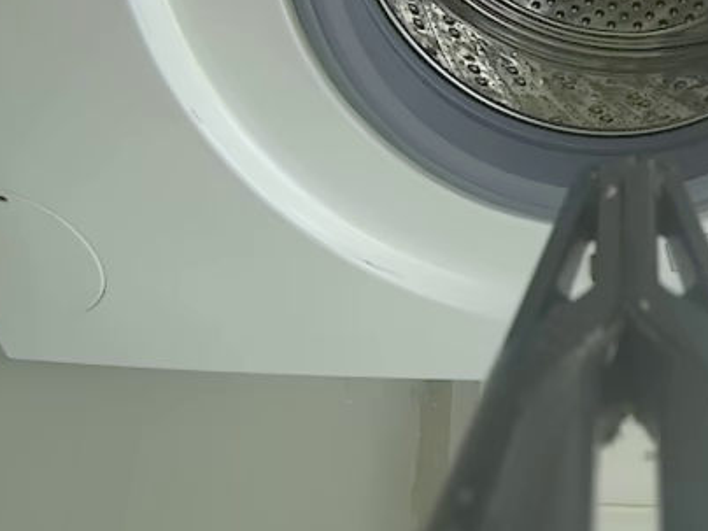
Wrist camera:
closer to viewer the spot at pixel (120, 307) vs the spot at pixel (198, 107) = the spot at pixel (198, 107)
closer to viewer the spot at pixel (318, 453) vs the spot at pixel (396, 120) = the spot at pixel (396, 120)
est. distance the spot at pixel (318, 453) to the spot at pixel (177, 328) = 72.1 centimetres
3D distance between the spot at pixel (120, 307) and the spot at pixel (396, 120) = 25.5 centimetres
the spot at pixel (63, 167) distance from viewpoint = 60.3 centimetres
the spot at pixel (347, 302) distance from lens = 60.6 centimetres
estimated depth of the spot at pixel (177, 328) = 67.4 centimetres
